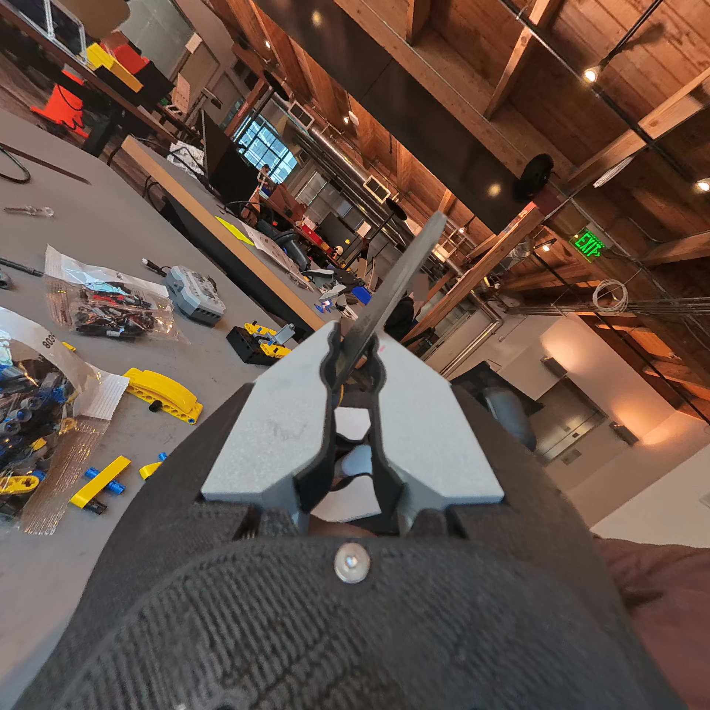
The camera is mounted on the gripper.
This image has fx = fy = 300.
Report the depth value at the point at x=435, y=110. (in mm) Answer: 3553 millimeters
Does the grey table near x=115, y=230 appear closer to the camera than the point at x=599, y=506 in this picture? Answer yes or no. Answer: yes
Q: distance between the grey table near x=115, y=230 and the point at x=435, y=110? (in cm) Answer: 433.1 centimeters
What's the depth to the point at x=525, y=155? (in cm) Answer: 344.1 centimeters
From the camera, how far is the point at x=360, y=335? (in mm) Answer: 124 millimeters
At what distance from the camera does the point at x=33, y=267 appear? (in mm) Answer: 287 millimeters
